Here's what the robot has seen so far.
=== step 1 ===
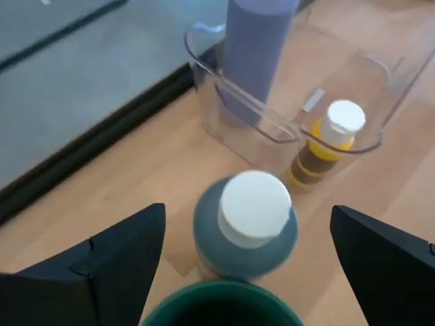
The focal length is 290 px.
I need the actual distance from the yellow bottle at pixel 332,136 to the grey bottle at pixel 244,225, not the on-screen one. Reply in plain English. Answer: Best guess: 0.135 meters.
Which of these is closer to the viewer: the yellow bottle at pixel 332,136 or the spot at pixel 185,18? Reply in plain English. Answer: The yellow bottle at pixel 332,136, by the look of it.
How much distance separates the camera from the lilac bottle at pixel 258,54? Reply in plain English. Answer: Roughly 0.230 meters from the viewpoint.
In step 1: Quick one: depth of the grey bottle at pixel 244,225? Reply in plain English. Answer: 0.108 meters, roughly.
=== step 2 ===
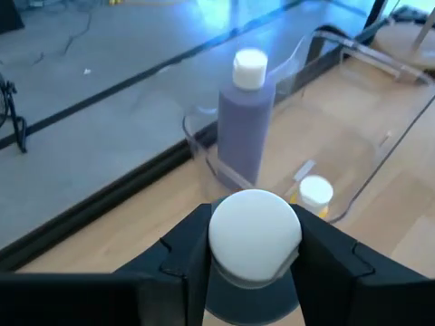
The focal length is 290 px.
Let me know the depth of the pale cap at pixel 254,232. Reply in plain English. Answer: It's about 0.084 meters away.
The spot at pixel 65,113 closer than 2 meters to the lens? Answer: Yes.
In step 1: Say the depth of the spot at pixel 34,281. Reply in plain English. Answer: Around 0.044 meters.
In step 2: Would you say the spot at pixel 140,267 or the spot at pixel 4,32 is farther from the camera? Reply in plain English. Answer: The spot at pixel 4,32 sits farther back.
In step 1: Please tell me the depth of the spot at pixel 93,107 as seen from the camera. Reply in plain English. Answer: 1.341 meters.
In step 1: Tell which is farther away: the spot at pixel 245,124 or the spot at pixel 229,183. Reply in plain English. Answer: The spot at pixel 245,124.
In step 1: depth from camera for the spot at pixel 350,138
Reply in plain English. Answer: Roughly 0.212 meters from the viewpoint.
